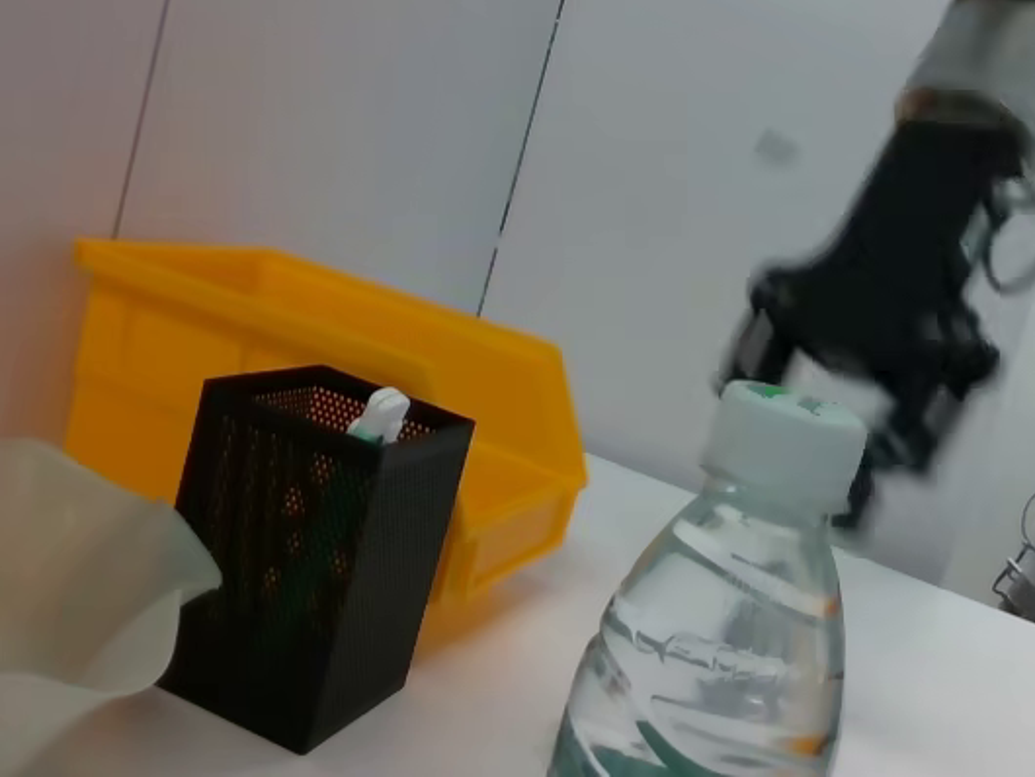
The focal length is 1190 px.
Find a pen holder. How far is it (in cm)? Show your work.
Location: (323, 522)
Endpoints: (255, 731), (347, 376)
Span in the image = sqrt((347 - 255)^2 + (731 - 376)^2) = 367 px
Real span: about 13.3 cm
Distance from the camera = focal length * real span / span in the image = 1190 * 13.3 / 367 = 43.1 cm
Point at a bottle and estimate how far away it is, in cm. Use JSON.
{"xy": [709, 674], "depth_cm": 23.5}
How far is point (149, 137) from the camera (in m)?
0.57
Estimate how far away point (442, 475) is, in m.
0.43
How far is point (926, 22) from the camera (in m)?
0.84
